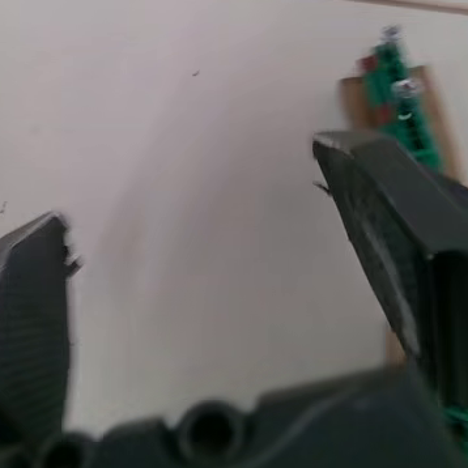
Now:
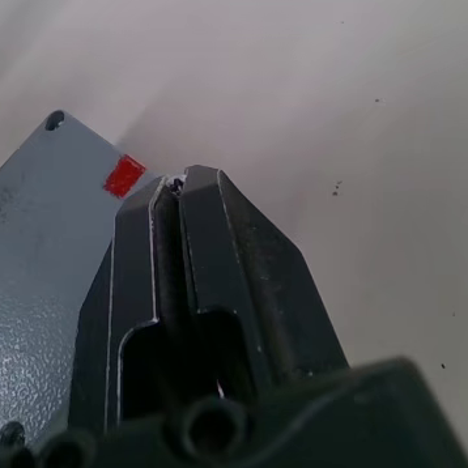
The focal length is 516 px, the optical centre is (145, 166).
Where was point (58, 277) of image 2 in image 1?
out of view
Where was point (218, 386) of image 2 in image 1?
on the gripper
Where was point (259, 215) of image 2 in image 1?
on the gripper
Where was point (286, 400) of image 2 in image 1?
on the gripper
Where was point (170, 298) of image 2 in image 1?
on the gripper
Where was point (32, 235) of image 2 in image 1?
out of view
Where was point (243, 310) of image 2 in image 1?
on the gripper
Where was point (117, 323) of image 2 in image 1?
on the gripper
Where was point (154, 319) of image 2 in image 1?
on the gripper
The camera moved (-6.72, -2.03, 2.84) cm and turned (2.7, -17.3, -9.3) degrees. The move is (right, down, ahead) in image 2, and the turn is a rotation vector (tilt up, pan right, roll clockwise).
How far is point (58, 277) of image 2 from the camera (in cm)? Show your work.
Same point in image 1: out of view, so can't triangulate
Depth by eye ≈ 12.1 cm
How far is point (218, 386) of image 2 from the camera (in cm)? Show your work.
Same point in image 1: it moves with the camera, so can't triangulate
Depth by eye ≈ 6.4 cm
